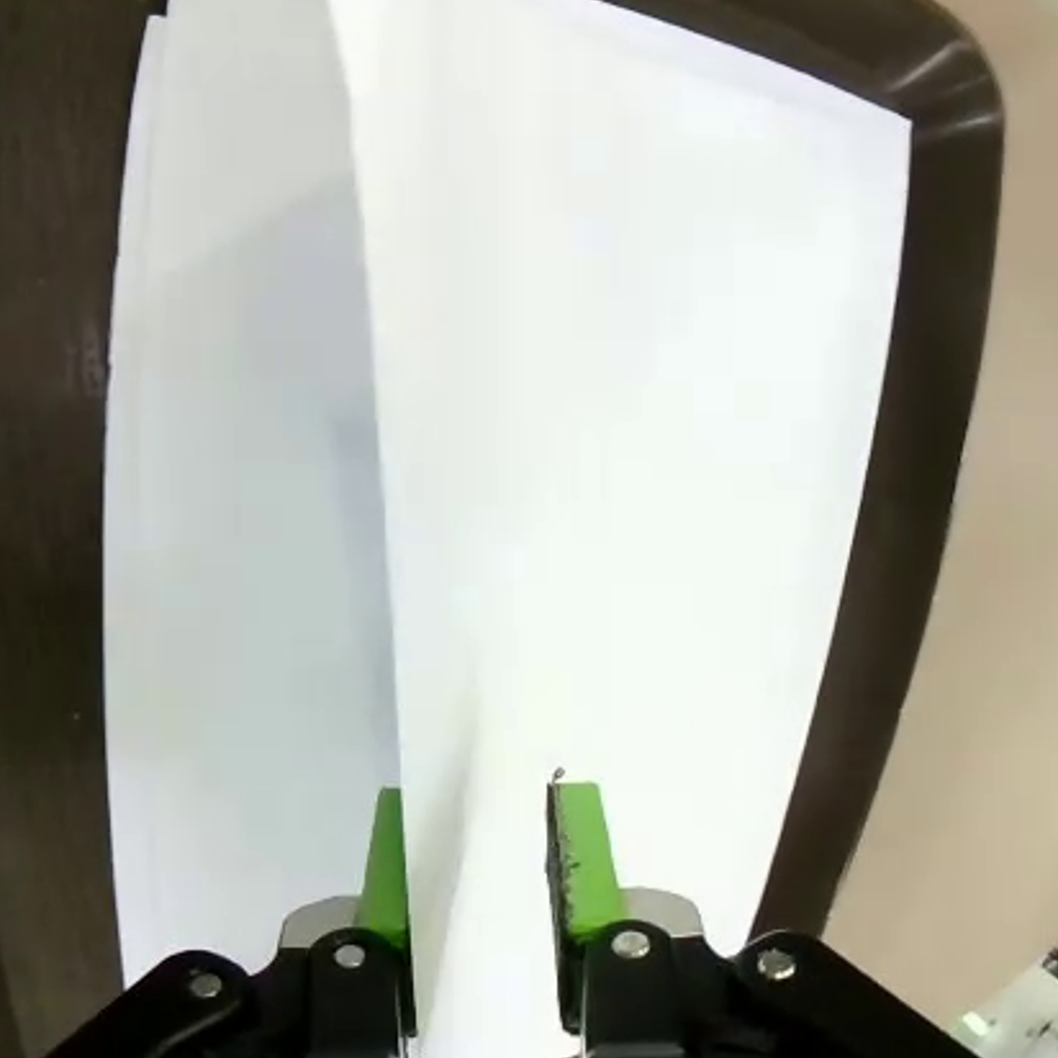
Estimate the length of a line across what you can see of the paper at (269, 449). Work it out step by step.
Real size ≈ 5.5 cm
Endpoints: (109, 456), (376, 446)
Size in pixels = √((376 - 109)² + (456 - 446)²) = 267 px
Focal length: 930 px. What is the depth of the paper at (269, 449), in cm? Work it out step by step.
Depth = focal length · real size / size in pixels = 930 · 5.5 / 267 = 19.2 cm
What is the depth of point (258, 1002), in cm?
9.5
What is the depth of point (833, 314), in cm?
24.3
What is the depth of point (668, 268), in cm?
21.2
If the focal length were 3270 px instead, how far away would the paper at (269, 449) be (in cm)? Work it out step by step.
Depth = focal length · real size / size in pixels = 3270 · 5.5 / 267 = 67.4 cm
